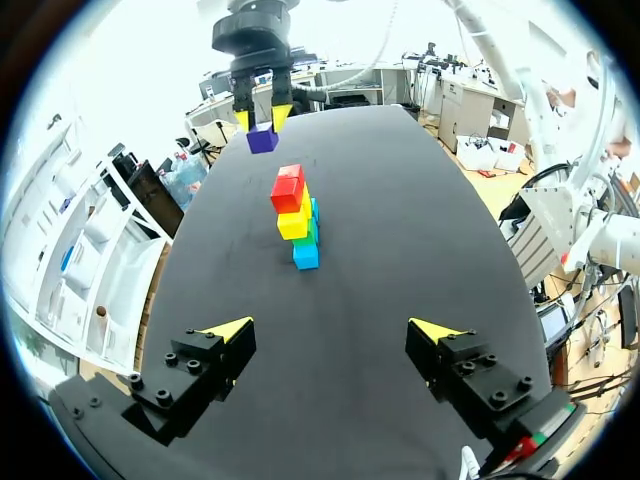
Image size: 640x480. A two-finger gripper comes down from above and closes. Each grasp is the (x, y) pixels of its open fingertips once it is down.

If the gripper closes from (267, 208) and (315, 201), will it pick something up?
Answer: Yes

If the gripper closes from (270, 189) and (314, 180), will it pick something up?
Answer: No

